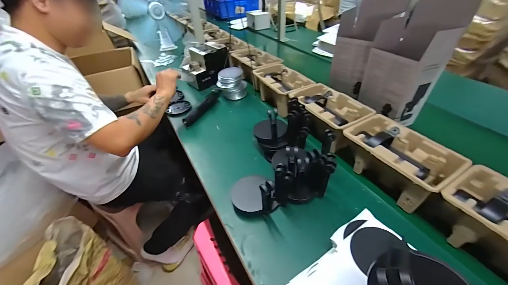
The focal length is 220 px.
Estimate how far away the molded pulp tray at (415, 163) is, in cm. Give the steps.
Edge pixels: (354, 124), (440, 191)
True size ≈ 27.1 cm
Size in the image = √((440 − 354)² + (191 − 124)²) = 109 px
Distance from the camera = focal length × true size / size in the image = 220 × 27.1 / 109 = 54.7 cm
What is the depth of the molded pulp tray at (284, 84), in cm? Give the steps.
Edge pixels: (252, 71), (315, 83)
True size ≈ 24.8 cm
Size in the image = √((315 − 252)² + (83 − 71)²) = 64 px
Distance from the camera = focal length × true size / size in the image = 220 × 24.8 / 64 = 85.2 cm
